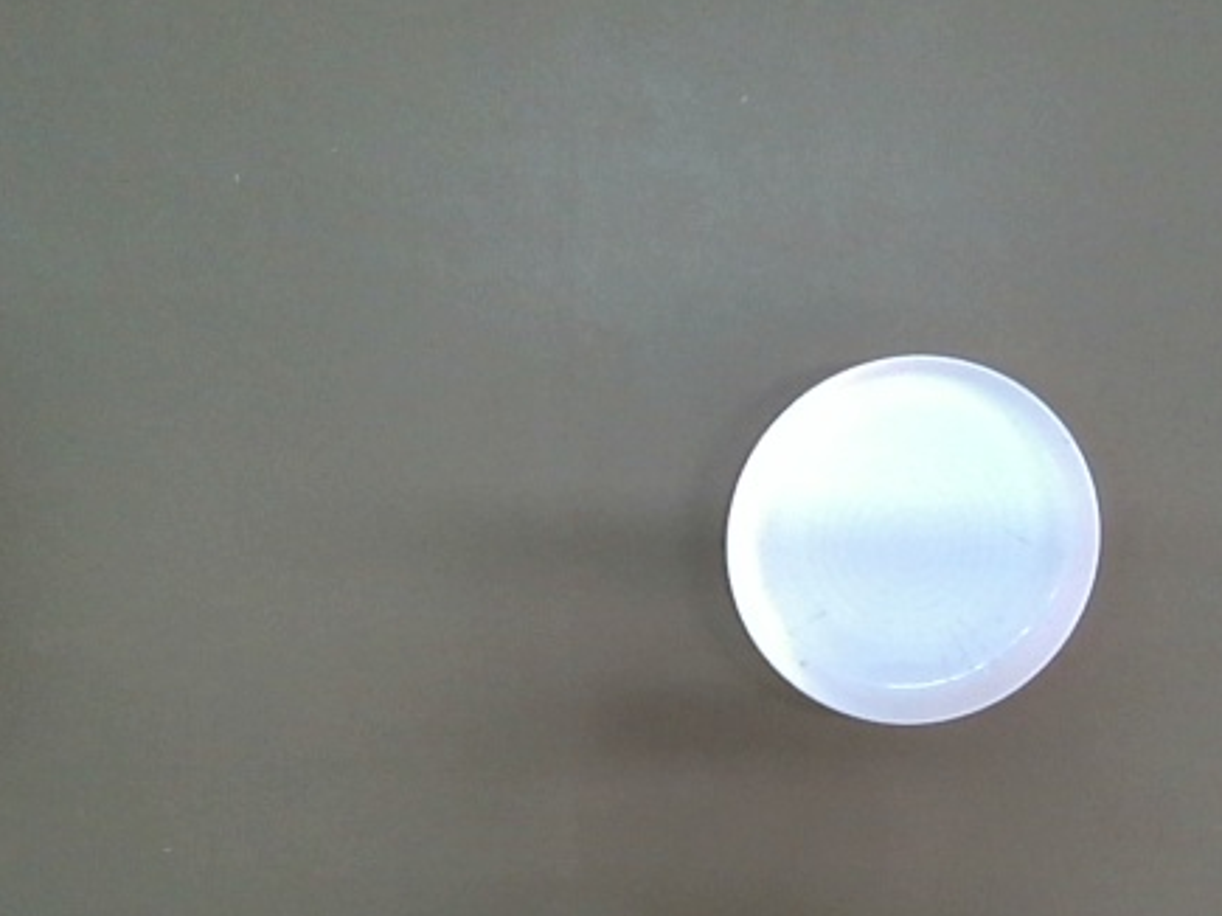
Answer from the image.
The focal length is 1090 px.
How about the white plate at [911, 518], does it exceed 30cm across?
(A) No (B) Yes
(A)

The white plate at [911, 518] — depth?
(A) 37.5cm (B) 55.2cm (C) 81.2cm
(B)

